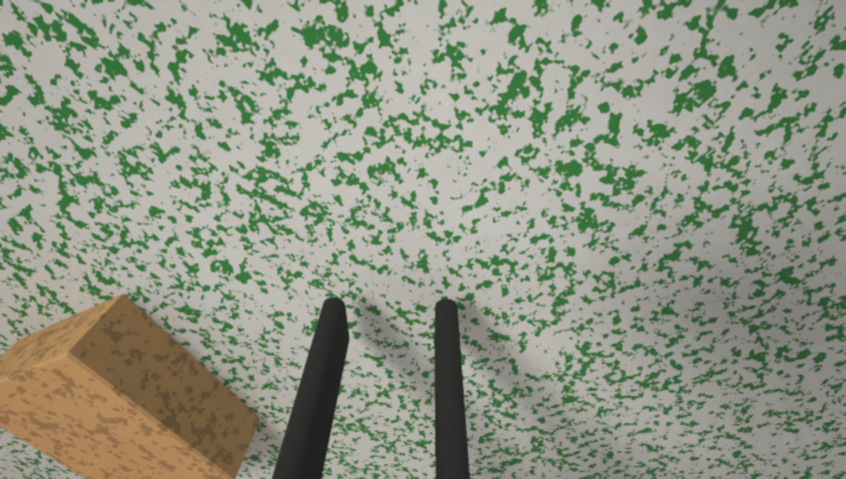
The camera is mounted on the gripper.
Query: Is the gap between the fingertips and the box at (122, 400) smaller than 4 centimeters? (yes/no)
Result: No.
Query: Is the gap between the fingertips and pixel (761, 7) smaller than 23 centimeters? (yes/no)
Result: Yes.
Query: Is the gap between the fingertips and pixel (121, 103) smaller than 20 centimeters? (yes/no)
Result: Yes.
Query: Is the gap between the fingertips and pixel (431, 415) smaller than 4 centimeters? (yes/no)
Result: No.
